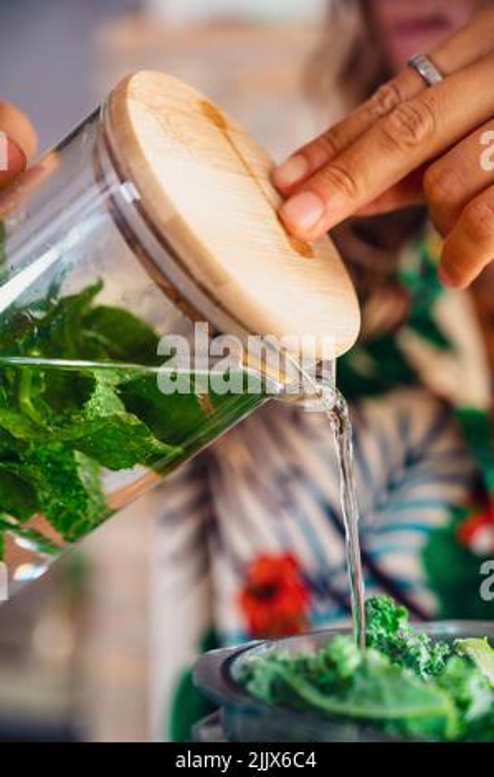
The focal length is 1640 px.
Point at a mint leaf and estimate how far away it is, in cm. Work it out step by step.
Location: (66, 490)
Endpoints: (42, 447), (90, 529)
Apparent span = √((90 − 42)² + (529 − 447)²) = 95 px
Real span ≈ 2.9 cm
Distance = focal length × real span / apparent span = 1640 × 2.9 / 95 = 50.1 cm
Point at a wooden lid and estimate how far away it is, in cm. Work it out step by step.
Location: (225, 214)
Endpoints: (119, 85), (341, 352)
Apparent span = √((341 − 119)² + (352 − 85)²) = 347 px
Real span ≈ 10.4 cm
Distance = focal length × real span / apparent span = 1640 × 10.4 / 347 = 49.2 cm
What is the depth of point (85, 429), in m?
0.489
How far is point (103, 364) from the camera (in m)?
0.485
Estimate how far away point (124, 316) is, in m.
0.497
